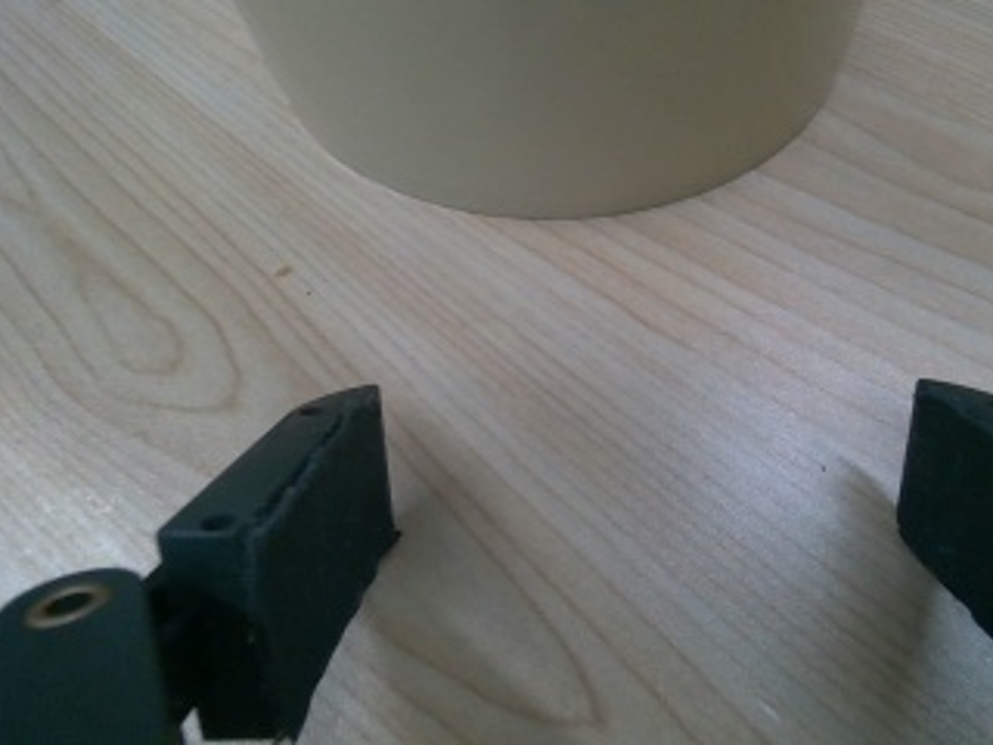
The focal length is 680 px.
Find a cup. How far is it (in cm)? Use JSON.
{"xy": [513, 107], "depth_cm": 11.0}
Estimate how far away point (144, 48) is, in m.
0.16
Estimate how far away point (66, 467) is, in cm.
10.6
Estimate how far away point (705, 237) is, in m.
0.13
